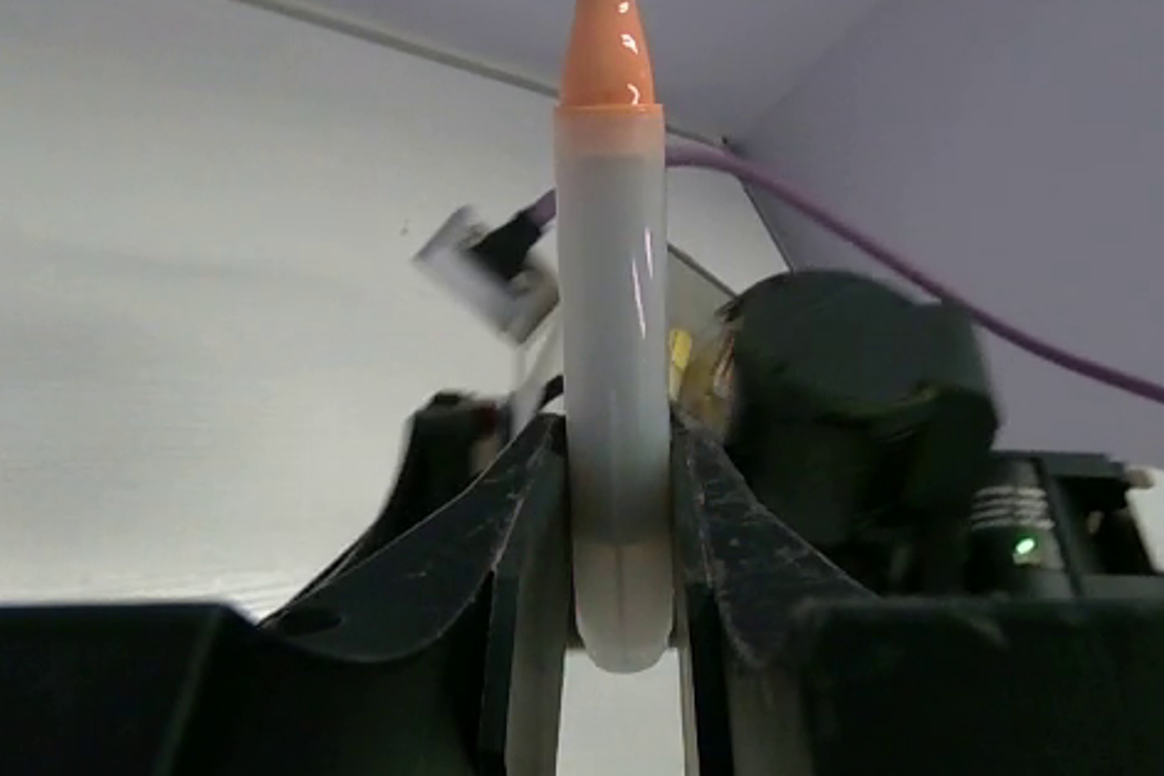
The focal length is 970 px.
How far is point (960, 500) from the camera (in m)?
0.26
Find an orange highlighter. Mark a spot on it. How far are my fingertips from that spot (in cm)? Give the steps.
Where the fingertips would meet: pixel (623, 441), depth ≈ 14.9 cm
Orange highlighter: pixel (609, 112), depth ≈ 11.5 cm
Ahead = object depth - fingertip depth = 11.5 - 14.9 = -3.4 cm
Right of the fingertips ≈ 0.0 cm
Down from the fingertips ≈ -4.3 cm
Straight-line distance = √(ahead² + right² + down²) = √((-3.4)² + 0.0² + (-4.3)²) = 5.5 cm
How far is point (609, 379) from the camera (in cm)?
12.3
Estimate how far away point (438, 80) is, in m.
0.75
